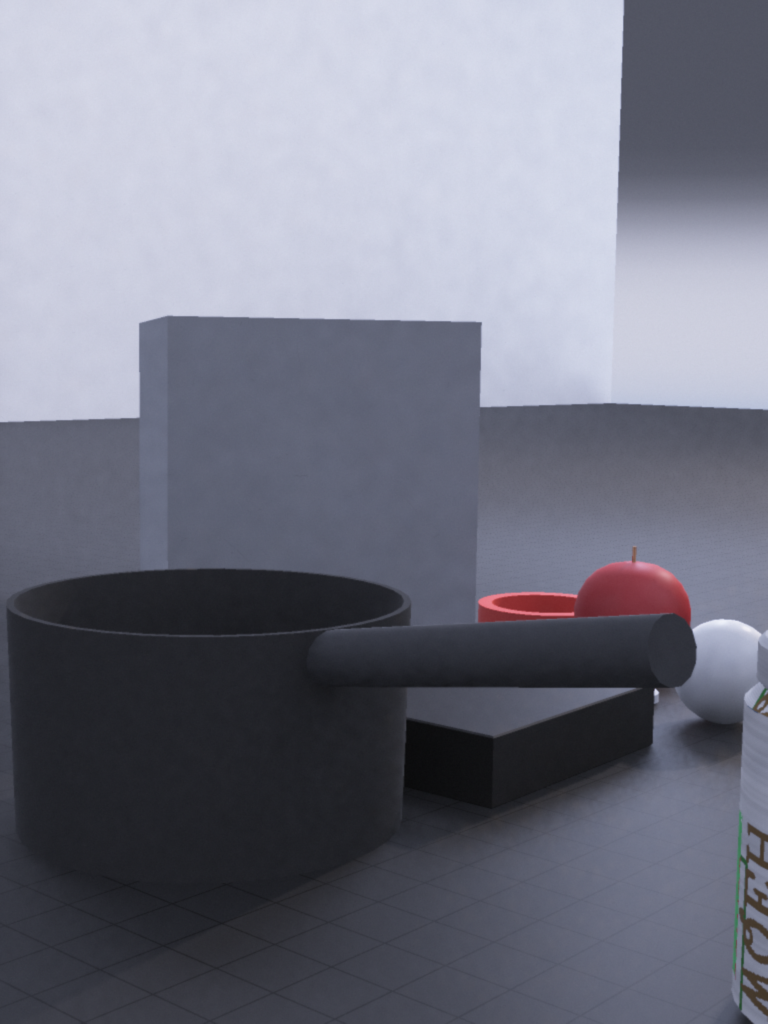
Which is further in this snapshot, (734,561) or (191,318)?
(734,561)

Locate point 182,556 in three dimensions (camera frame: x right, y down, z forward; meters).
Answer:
(-0.126, 0.028, 0.909)

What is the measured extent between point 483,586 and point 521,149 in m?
4.40

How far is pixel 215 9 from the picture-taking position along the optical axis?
4245 millimetres

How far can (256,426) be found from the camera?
91.0 cm

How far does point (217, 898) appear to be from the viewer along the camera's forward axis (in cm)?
53.5

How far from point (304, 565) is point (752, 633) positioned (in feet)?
0.94

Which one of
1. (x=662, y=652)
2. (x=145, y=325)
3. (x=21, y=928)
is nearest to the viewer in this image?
(x=662, y=652)

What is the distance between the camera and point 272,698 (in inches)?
21.50

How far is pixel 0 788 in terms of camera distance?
0.66 m

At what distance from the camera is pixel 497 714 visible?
2.228ft

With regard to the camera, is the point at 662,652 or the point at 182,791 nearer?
the point at 662,652

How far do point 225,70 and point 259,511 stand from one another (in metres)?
3.64

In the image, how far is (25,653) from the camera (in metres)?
0.57

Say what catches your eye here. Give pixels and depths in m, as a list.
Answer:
- pot (257, 712): 0.545 m

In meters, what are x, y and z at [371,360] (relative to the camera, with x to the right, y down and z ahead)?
(-0.008, -0.096, 0.922)

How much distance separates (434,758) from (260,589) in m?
0.12

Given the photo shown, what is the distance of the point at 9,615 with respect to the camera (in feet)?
1.93
